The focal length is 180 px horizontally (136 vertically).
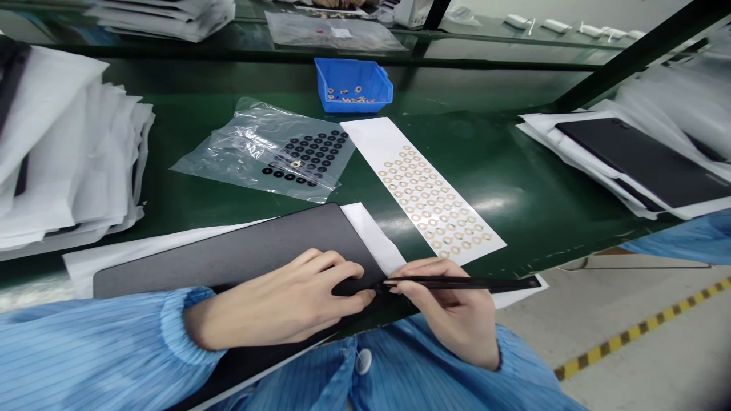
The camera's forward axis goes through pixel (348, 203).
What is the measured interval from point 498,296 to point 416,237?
69.2cm

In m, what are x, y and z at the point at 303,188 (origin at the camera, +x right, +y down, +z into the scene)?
(-0.060, -0.027, 0.236)

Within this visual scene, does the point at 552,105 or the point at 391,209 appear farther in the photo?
the point at 552,105

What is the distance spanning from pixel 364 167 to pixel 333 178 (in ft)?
0.184

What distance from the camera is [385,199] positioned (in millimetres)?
243

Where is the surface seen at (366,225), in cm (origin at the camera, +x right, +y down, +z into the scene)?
(2.2, 3.5, 21.6)

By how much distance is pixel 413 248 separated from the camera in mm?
213

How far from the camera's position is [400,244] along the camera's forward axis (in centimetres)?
21.3

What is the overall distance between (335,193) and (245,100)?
0.810 feet

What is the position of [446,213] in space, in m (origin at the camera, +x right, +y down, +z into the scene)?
(0.137, 0.017, 0.246)

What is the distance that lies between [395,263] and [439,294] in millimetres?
52

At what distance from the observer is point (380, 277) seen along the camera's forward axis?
18.6cm

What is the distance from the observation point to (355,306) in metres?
0.136

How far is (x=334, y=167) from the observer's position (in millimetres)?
262

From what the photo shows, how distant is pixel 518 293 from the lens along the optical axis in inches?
24.47

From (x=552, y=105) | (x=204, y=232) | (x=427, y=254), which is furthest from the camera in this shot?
(x=552, y=105)

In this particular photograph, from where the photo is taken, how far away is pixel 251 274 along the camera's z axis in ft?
0.559

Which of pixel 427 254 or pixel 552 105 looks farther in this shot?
pixel 552 105

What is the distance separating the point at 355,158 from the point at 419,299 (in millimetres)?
243

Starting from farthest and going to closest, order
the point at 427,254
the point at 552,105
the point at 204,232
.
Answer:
the point at 552,105 > the point at 427,254 > the point at 204,232

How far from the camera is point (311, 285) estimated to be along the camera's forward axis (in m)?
0.131

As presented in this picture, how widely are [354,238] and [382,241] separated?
3.3 cm
